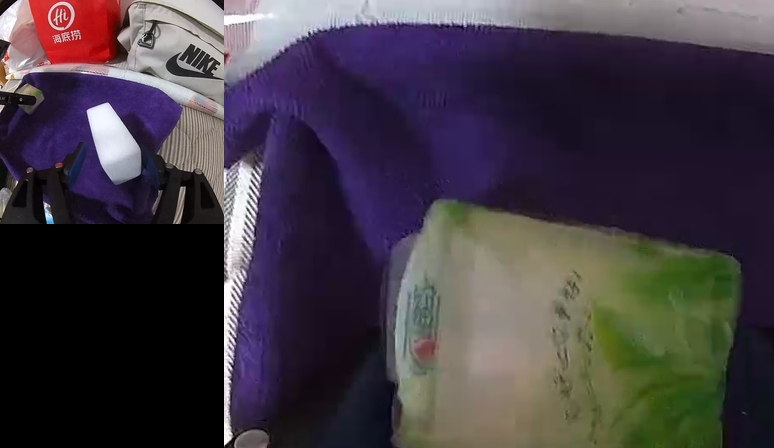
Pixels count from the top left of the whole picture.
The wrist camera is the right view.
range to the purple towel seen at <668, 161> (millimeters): 137
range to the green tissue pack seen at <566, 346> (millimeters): 109
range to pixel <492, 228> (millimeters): 113
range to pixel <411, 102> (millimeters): 119
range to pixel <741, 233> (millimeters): 143
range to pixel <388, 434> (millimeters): 105
